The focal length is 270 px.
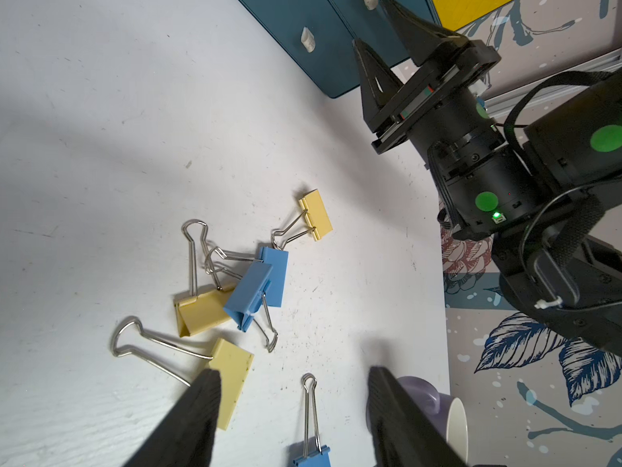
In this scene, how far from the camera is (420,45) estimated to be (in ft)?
0.692

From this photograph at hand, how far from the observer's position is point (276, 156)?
0.295 metres

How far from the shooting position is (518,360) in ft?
2.119

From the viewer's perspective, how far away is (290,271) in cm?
29.4

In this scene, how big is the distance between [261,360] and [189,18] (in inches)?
11.81

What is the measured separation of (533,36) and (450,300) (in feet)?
2.024

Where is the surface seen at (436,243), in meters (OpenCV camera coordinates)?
(0.316, 0.022, 0.700)

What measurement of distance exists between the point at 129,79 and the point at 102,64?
0.055ft

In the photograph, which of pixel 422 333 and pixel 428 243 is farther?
pixel 428 243

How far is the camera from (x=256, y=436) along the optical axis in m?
0.240

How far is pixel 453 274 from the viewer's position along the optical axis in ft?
2.510

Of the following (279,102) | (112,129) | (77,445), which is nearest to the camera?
(77,445)

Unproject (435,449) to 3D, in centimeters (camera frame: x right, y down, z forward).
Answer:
(2.8, 4.6, 6.4)

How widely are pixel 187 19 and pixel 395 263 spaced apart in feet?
1.449

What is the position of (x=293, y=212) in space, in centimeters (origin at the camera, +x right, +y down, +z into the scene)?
(-2.1, -2.3, 30.7)

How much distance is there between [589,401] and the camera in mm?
568

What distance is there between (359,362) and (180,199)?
307 millimetres

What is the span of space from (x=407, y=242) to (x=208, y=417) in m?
0.525

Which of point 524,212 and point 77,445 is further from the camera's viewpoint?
point 524,212

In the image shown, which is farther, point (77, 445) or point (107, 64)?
point (107, 64)

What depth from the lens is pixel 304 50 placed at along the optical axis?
12.55 inches

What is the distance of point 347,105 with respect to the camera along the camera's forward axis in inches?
16.88

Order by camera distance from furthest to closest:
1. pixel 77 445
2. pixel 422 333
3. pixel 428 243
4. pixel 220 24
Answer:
pixel 428 243 > pixel 422 333 > pixel 220 24 > pixel 77 445
